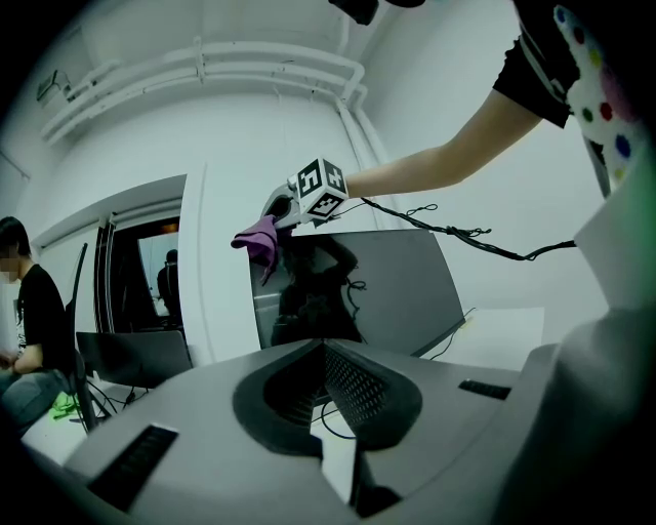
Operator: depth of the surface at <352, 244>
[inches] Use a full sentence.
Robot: In this image, the depth of the surface at <352, 244> is roughly 15.8 inches.
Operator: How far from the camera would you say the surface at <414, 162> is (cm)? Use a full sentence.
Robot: From the lens, the surface at <414, 162> is about 22.1 centimetres away.
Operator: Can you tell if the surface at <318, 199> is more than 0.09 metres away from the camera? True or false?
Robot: true
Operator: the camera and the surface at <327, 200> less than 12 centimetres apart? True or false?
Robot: false
